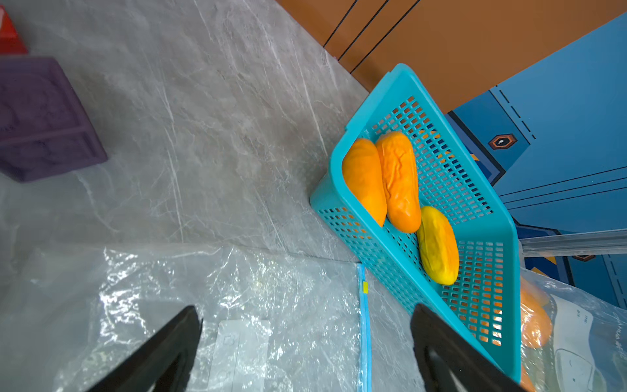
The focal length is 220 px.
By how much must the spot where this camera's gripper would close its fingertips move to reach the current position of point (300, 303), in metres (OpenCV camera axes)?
(-0.007, 0.071, 0.161)

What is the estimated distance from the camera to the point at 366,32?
38.9 cm

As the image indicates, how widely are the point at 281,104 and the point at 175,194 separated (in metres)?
0.182

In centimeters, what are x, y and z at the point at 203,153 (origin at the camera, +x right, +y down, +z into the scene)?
(-11.4, -4.0, 24.2)

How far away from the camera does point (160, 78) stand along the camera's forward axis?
0.239m

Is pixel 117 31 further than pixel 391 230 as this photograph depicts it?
No

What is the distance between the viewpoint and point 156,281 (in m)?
0.192

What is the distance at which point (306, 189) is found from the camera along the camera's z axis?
11.89 inches

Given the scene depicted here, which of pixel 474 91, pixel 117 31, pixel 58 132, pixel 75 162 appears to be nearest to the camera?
pixel 58 132

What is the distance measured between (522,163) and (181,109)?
688mm

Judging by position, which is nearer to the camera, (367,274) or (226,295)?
(226,295)

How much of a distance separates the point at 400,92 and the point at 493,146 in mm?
313

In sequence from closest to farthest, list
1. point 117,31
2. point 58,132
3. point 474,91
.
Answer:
point 58,132, point 117,31, point 474,91

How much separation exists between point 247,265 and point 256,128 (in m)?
0.159

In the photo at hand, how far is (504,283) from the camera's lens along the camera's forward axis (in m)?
0.341

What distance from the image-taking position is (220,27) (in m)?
0.298

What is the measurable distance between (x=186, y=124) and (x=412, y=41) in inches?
15.20

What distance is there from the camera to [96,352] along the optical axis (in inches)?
6.41

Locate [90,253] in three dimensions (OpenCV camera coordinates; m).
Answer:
(-0.172, 0.046, 0.175)

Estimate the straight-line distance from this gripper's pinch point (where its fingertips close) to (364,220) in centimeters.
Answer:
11.9

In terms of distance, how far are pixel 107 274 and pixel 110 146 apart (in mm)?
106

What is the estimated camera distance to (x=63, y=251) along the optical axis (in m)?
0.167

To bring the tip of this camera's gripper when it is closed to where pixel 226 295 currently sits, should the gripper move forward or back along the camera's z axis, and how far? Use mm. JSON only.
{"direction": "forward", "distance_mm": 122}

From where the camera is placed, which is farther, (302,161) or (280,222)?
(302,161)

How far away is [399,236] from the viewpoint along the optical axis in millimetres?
377

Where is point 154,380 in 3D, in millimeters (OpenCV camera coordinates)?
(-47, 54, 67)

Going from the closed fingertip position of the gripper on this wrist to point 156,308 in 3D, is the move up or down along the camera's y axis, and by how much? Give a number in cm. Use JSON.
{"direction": "down", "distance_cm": 4.3}
